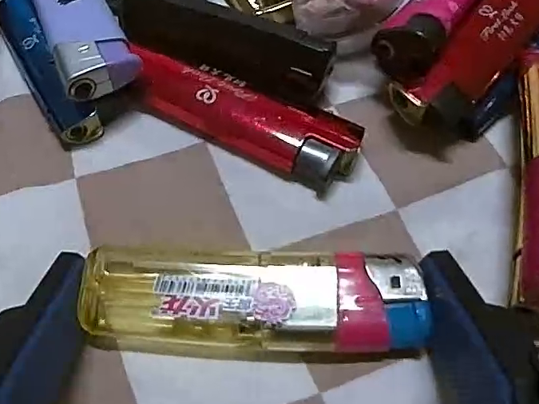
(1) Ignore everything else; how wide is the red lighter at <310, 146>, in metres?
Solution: 0.017 m.
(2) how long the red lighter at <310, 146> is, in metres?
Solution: 0.067 m.
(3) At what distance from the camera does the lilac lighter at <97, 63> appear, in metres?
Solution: 0.133 m.
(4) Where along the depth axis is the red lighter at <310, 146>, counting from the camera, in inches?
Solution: 5.0 in.
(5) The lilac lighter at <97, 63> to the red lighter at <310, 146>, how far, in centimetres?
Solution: 6.3 cm.
